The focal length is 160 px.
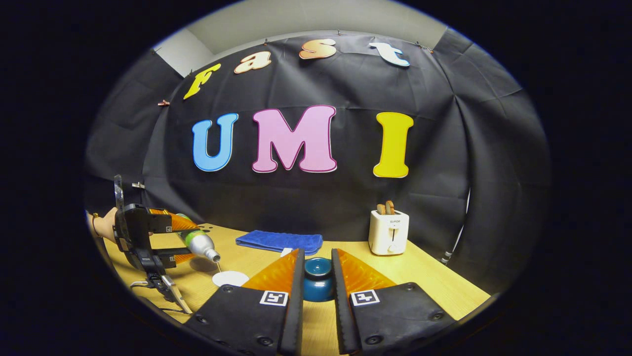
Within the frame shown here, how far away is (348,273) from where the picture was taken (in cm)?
9.3

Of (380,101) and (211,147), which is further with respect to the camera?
(211,147)

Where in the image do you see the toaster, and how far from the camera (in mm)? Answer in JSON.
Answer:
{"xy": [388, 232], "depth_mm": 407}

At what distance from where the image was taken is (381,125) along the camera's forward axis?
1.722 feet

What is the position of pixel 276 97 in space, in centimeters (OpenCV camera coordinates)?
(-18.3, -43.0, 60.5)

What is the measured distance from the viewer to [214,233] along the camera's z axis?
630 mm

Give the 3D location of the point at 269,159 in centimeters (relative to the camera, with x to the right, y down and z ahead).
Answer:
(-19.4, -10.4, 62.0)

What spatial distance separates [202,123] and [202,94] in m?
0.312

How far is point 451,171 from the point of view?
0.439m

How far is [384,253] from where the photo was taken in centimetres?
40.8

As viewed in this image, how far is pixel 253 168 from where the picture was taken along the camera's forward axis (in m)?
0.635

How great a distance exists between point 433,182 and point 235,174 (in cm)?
82.7

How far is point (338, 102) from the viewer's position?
560mm

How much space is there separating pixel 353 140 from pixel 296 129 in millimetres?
224

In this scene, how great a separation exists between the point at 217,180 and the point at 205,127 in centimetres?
35.4

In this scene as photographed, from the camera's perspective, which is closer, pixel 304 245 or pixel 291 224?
pixel 304 245

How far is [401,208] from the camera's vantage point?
0.544 m

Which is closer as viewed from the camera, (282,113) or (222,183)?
(282,113)
